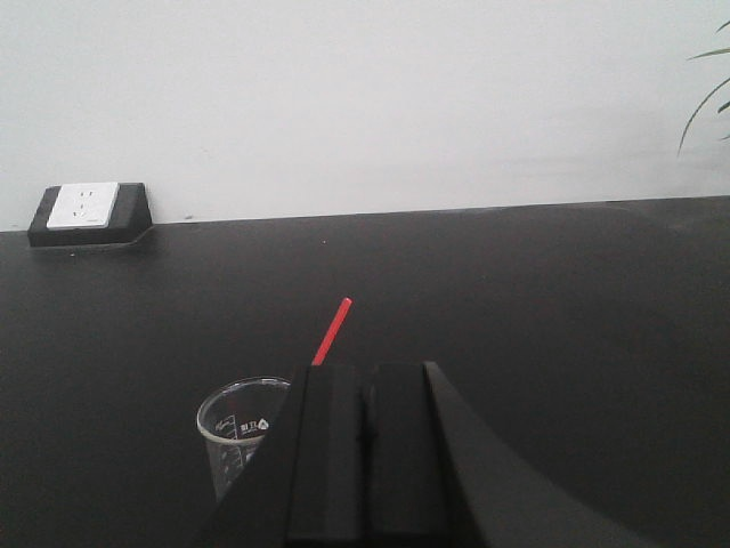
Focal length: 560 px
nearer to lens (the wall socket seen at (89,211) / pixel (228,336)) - Pixel (228,336)
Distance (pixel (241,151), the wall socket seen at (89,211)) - 23.1 cm
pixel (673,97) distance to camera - 84.3 cm
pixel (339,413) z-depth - 9.7 cm
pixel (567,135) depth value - 85.6 cm
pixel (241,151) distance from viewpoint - 85.1 cm
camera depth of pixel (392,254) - 70.6 cm
